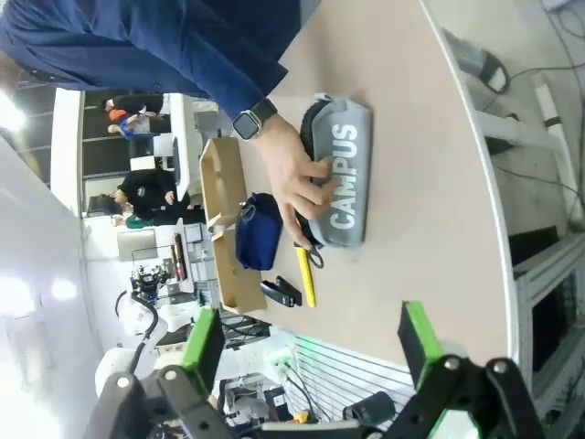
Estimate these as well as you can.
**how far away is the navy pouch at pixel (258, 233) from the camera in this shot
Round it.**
~75 centimetres

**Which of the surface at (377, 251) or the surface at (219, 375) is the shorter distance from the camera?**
the surface at (377, 251)

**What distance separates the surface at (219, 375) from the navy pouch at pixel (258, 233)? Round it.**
~60 centimetres

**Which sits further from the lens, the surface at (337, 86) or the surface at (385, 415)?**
the surface at (385, 415)

